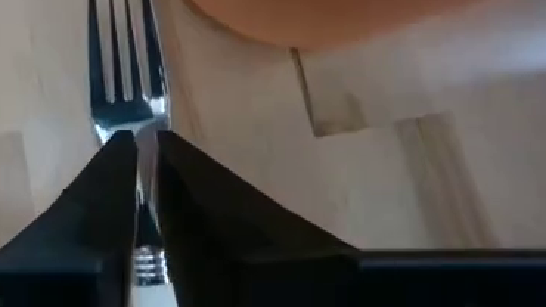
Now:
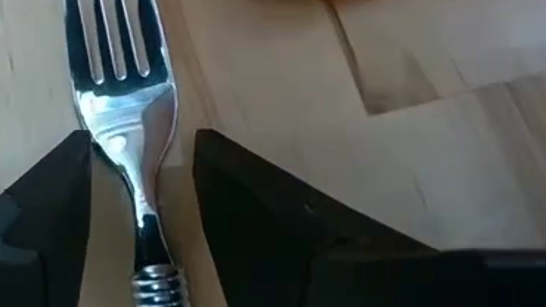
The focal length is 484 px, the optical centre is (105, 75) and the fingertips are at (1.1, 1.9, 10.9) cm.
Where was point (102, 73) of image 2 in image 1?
[114, 95]
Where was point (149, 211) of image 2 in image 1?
[143, 202]
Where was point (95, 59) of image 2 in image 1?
[109, 85]
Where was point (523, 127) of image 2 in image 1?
[424, 151]
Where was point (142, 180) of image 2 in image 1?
[141, 177]
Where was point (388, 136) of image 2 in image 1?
[328, 154]
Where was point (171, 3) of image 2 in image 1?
[172, 43]
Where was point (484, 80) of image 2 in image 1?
[402, 115]
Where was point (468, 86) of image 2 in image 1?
[390, 119]
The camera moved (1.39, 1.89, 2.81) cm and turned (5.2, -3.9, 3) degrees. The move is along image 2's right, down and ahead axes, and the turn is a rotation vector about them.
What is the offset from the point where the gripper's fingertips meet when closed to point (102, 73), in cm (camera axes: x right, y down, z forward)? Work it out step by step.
In image 1: (114, 95)
Lens distortion: small
Corrected for the turn = (114, 95) rotated by (-5.2, 3.9, -3) degrees = (149, 138)
Disparity in y = 138 − 73 = 65 px
Pixels from centre = 138 − 75 = 63 px
Depth = (focal length × move down − pixels from centre × move ahead) / disparity = (484 × 1.89 − 63 × 2.81) / 65 = (914.76 − 177.03) / 65 = 737.73 / 65 = 11.3 cm
Right of the camera = (x − centre x) × depth / focal length = (102 − 105) × 11.3 / 484 = -0.1 cm
Down from the camera = (y − centre y) × depth / focal length = (73 − 75) × 11.3 / 484 = 0.0 cm
From the fingertips = (right, down, depth) − fingertips = (-0.1, 0.0, 11.3) − (1.1, 1.9, 10.9) = (-1.2, -1.9, 0.4) cm
Between the fingers? maybe
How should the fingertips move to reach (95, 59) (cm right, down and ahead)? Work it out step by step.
In image 1: (109, 85)
Lens distortion: small
Corrected for the turn = (109, 85) rotated by (-5.2, 3.9, -3) degrees = (144, 128)
Disparity in y = 128 − 59 = 69 px
Pixels from centre = 128 − 75 = 53 px
Depth = (focal length × move down − pixels from centre × move ahead) / disparity = (484 × 1.89 − 53 × 2.81) / 69 = (914.76 − 148.93) / 69 = 765.83 / 69 = 11.1 cm
Right of the camera = (x − centre x) × depth / focal length = (95 − 105) × 11.1 / 484 = -0.2 cm
Down from the camera = (y − centre y) × depth / focal length = (59 − 75) × 11.1 / 484 = -0.4 cm
From the fingertips = (right, down, depth) − fingertips = (-0.2, -0.4, 11.1) − (1.1, 1.9, 10.9) = (-1.3, -2.3, 0.2) cm
Between the fingers? no
